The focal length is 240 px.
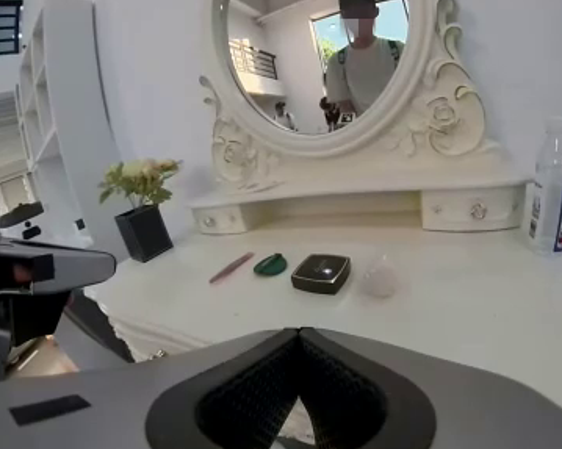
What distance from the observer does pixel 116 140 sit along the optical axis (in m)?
0.95

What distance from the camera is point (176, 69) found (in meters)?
0.64

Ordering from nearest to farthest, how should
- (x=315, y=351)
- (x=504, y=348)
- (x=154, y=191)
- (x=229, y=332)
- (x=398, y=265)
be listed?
(x=315, y=351), (x=504, y=348), (x=229, y=332), (x=398, y=265), (x=154, y=191)

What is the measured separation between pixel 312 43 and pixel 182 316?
2.009 ft

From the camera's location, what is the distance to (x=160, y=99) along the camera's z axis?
28.28 inches

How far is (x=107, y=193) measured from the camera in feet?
1.91

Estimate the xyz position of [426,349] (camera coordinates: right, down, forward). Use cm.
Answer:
(12.6, 11.3, 17.5)

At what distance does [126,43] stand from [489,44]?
117.9 cm

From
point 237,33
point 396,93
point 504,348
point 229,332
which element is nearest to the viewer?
point 504,348

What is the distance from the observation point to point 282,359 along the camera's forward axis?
89 millimetres

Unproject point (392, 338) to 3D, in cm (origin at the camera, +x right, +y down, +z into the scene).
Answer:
(10.3, 11.0, 19.9)

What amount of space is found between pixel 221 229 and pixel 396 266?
42.2 cm

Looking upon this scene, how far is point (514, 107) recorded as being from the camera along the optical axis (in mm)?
289

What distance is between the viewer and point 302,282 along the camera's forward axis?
30.1 cm

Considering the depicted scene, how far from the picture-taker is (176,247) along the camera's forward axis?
58.4cm

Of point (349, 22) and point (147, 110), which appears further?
point (147, 110)

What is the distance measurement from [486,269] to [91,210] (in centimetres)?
127.2

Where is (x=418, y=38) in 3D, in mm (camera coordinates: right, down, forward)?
(246, -342, 317)

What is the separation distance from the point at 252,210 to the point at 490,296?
50.1 centimetres

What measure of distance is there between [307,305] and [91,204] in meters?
1.07

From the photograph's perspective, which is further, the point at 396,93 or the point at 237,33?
the point at 237,33

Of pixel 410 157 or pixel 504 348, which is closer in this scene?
pixel 504 348

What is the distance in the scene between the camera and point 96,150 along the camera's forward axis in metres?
0.90
